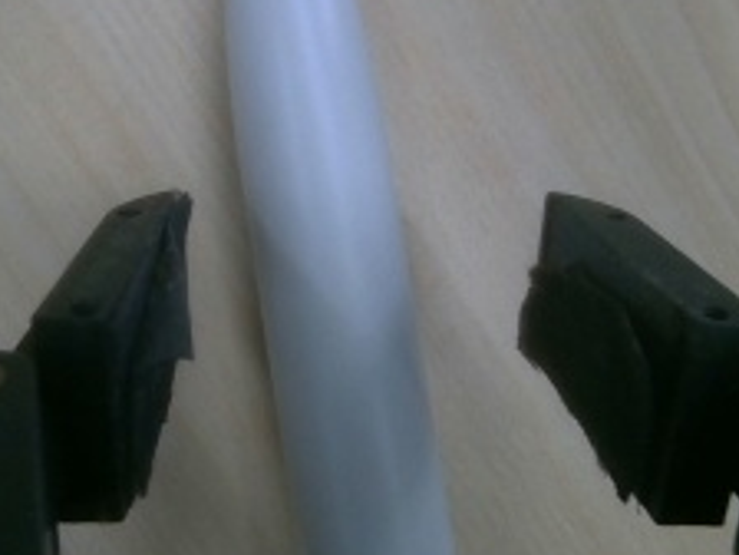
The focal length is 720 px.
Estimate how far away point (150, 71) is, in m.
0.131
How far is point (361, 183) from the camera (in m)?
0.117
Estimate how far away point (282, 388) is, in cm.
12.0
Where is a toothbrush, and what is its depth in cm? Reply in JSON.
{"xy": [308, 130], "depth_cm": 11.6}
